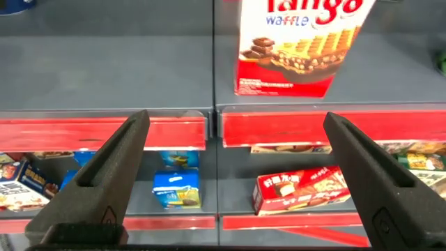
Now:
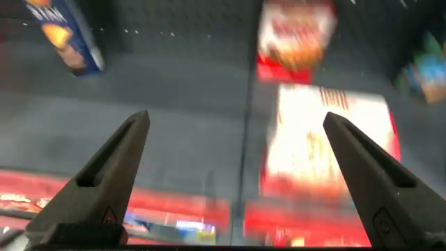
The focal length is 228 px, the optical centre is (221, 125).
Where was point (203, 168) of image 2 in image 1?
[165, 85]
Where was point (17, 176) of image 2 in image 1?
out of view
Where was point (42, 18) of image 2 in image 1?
out of view
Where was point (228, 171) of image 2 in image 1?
[196, 84]
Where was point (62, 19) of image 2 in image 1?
out of view
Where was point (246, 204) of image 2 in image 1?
[221, 114]
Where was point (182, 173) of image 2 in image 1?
[140, 94]
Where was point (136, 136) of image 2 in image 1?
on the gripper
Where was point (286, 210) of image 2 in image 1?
[270, 113]
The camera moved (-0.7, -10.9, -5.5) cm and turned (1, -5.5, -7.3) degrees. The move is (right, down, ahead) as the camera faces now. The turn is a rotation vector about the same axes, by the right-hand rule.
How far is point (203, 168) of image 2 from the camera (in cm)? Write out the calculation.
In image 1: (165, 85)
Lens distortion: small
Corrected for the turn = (165, 85) rotated by (-1, 5.5, 7.3) degrees = (193, 84)
Parallax in y = 84 - 168 = -84 px
Pixels from centre = 84 - 125 = -41 px
Depth = (focal length * move down - pixels from centre * move ahead) / parallax = (228 * (-10.9) - (-41) * (-5.5)) / (-84) = (-2485.2 - 225.5) / (-84) = -2710.7 / (-84) = 32.3 cm
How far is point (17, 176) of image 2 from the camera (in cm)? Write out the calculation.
In image 1: out of view, so can't triangulate
Depth by eye ~ 32.2 cm
